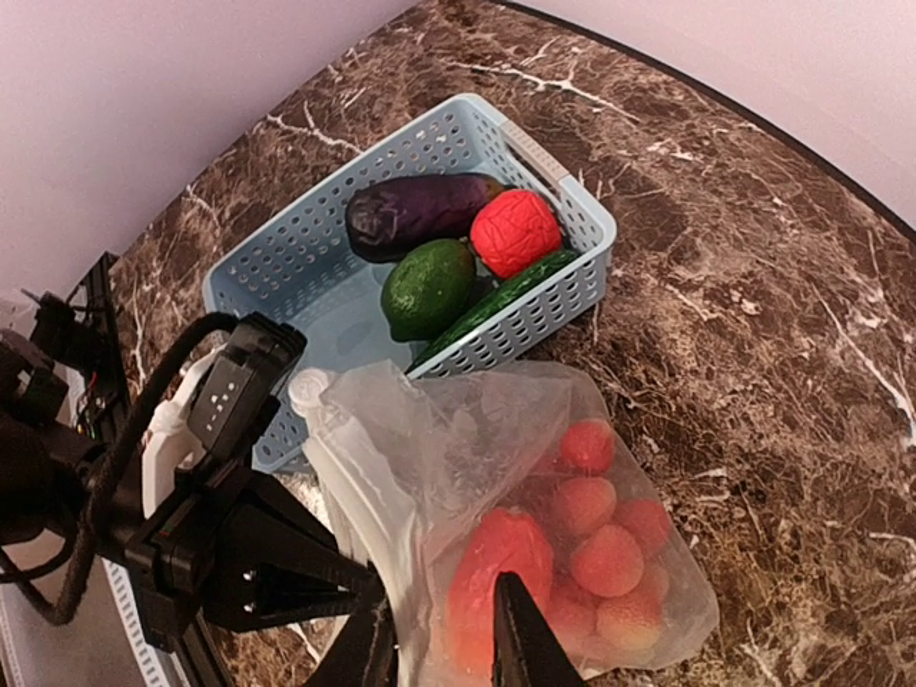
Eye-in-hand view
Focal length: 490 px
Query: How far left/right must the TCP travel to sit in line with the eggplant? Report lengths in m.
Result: 0.040 to the left
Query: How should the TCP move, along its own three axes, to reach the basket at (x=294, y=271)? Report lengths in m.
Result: 0.146 to the left, 0.044 down, 0.375 forward
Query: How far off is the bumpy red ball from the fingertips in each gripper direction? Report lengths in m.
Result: 0.050 to the right, 0.014 up, 0.282 forward
